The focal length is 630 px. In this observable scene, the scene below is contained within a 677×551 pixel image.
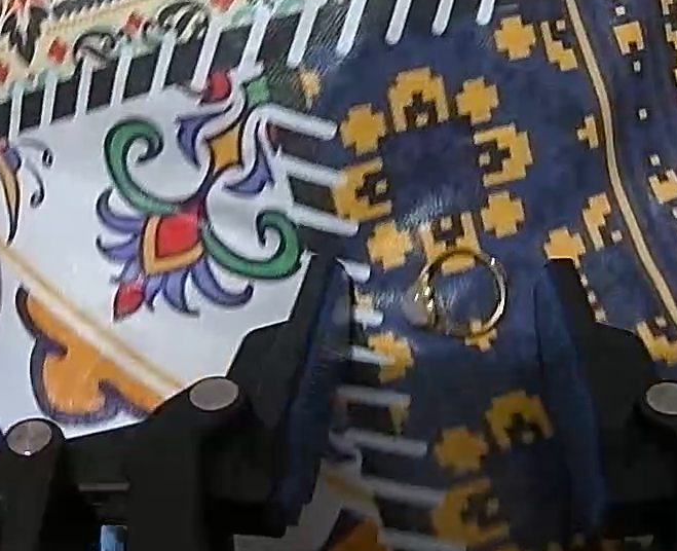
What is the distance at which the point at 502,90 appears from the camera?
122 millimetres

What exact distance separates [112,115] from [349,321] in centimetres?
6.5

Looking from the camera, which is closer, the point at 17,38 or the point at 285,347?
the point at 285,347

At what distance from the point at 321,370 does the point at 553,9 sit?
90 millimetres

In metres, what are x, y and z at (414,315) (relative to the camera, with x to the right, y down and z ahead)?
(0.014, 0.008, 0.121)

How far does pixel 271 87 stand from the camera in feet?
0.397

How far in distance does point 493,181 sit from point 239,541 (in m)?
0.086

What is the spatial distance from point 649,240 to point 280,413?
3.45 inches

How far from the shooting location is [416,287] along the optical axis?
0.405ft

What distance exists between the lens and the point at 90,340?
12.0 centimetres

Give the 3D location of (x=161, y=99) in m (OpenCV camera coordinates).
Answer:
(-0.037, -0.034, 0.124)

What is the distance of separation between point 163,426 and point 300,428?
0.062 feet

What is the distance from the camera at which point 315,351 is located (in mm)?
98

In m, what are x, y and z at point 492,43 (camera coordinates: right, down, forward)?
(0.031, -0.047, 0.120)

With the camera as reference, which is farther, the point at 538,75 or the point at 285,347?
the point at 538,75

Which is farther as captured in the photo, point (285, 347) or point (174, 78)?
point (174, 78)

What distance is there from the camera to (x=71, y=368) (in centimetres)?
11.8

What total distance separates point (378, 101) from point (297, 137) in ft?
0.058

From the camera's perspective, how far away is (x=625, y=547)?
0.310ft

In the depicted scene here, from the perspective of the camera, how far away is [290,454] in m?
0.081

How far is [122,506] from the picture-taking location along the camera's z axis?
0.079 meters
